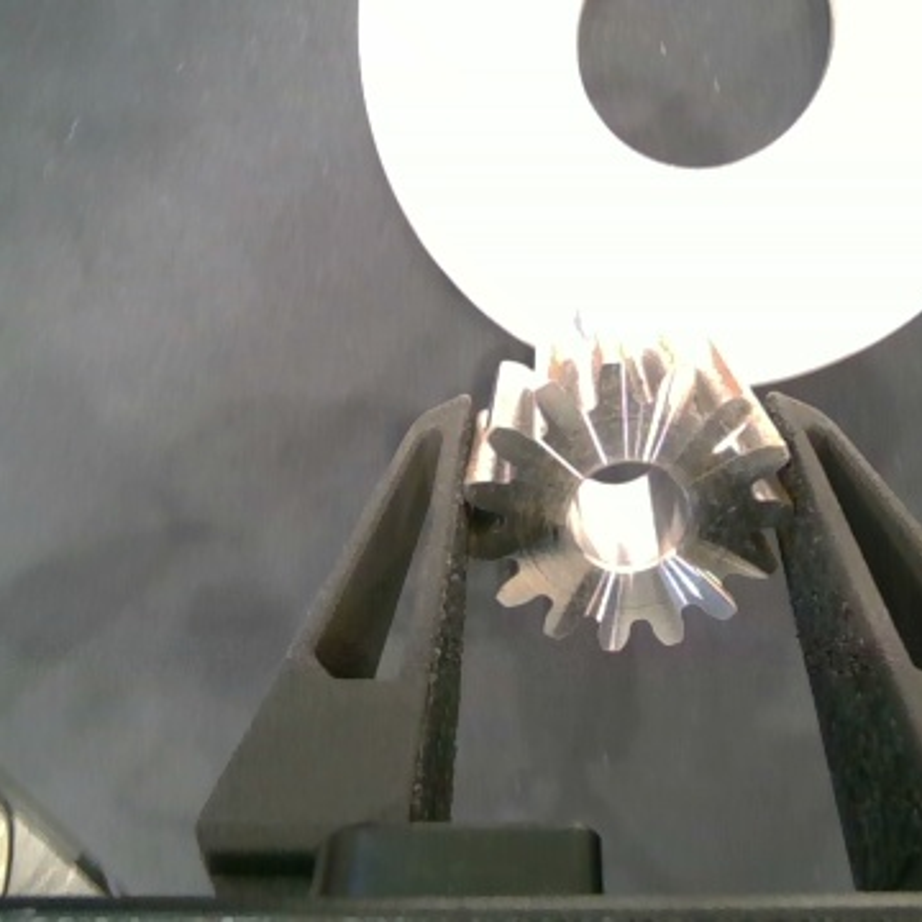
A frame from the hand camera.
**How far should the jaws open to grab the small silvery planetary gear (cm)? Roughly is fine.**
~4 cm

